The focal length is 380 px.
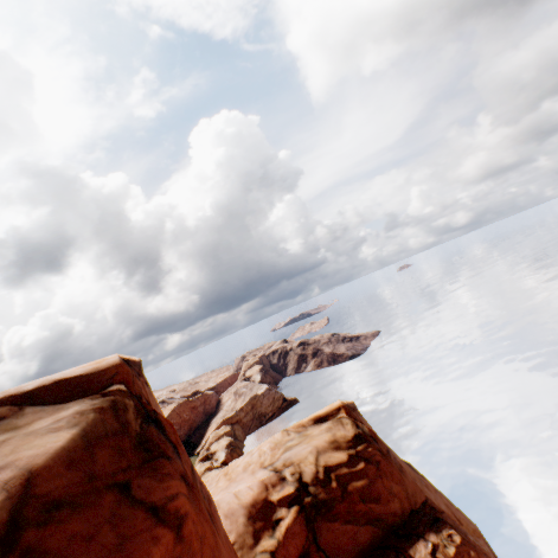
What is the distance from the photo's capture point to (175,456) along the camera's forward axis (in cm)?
791

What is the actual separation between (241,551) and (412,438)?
165 ft

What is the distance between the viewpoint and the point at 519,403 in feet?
189

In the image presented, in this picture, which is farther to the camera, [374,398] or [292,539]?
[374,398]

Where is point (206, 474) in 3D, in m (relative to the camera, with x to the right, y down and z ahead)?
(-13.50, 35.27, 72.14)

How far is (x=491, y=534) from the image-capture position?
38.4m

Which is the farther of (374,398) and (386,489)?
(374,398)

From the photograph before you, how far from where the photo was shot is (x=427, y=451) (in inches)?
2186

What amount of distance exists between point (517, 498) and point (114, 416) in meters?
46.8

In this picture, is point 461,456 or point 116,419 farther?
point 461,456

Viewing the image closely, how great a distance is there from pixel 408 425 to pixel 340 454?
47.9 metres

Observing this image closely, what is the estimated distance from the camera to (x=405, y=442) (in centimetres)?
6018

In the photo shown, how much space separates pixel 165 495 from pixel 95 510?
1.13m

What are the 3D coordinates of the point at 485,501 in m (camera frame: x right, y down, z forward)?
(20.94, 22.63, 42.59)

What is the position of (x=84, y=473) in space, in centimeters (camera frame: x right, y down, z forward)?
(-329, 324, 655)

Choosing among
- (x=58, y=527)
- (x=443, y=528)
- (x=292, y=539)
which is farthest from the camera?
(x=443, y=528)

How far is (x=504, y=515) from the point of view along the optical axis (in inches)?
1570

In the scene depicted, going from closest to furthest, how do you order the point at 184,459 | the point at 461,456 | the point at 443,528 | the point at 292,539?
1. the point at 184,459
2. the point at 292,539
3. the point at 443,528
4. the point at 461,456

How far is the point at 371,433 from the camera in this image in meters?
24.7

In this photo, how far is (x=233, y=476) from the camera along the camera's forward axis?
2243cm

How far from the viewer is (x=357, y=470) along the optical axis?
69.7 feet

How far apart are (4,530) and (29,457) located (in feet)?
4.13

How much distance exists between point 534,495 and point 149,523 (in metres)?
46.8
